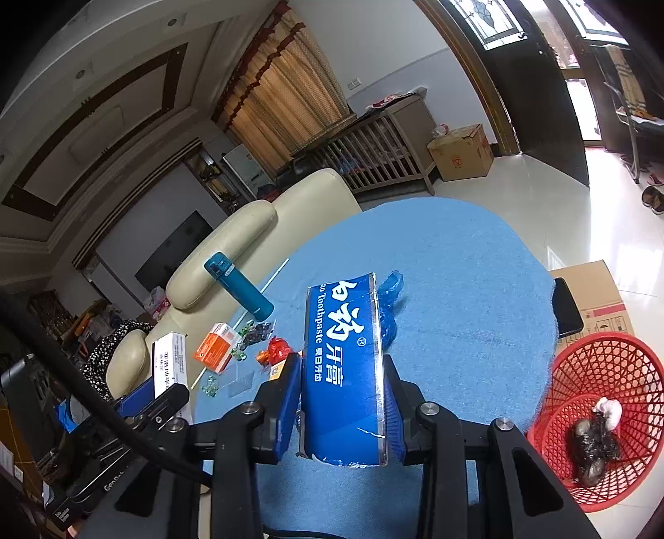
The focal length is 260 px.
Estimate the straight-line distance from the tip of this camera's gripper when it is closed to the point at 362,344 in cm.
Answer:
2.2

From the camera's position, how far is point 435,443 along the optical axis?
6.2 cm

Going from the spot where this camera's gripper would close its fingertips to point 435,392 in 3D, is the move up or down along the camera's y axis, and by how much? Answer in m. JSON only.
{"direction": "down", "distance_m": 0.089}

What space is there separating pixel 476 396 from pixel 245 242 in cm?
86.8

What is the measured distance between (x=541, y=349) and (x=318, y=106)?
3388 mm

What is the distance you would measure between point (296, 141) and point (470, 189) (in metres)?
2.669

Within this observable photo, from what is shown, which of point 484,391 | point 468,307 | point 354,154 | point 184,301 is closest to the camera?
point 484,391

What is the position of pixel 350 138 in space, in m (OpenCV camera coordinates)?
(0.130, -1.420, 2.064)

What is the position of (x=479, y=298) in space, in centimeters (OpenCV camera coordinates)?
(21.5, 1.1, 34.0)

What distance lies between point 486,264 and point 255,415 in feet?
1.377

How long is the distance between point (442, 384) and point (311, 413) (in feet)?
0.785

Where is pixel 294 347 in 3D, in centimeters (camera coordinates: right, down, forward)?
(-9.0, 12.0, 53.0)

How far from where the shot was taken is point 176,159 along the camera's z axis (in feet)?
11.792

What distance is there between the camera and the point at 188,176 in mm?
3875

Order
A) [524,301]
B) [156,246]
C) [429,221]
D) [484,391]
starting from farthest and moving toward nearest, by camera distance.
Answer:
1. [156,246]
2. [429,221]
3. [524,301]
4. [484,391]

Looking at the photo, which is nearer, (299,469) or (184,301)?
(299,469)

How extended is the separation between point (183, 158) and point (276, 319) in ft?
15.841

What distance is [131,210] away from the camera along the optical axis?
339.3 centimetres

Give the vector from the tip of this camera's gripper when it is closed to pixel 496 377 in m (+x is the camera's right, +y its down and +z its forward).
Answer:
(0.189, 0.066, 0.116)

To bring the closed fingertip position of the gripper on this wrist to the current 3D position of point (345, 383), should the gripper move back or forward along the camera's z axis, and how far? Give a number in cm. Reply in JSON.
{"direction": "back", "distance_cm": 2.2}

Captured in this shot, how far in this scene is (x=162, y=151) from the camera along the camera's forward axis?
3.402 metres

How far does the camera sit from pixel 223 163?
406.1 centimetres

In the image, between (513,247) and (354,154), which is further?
(354,154)

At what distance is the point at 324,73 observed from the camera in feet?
6.909

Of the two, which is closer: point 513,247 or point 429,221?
point 513,247

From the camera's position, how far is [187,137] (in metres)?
3.601

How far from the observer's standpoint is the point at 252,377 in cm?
53.9
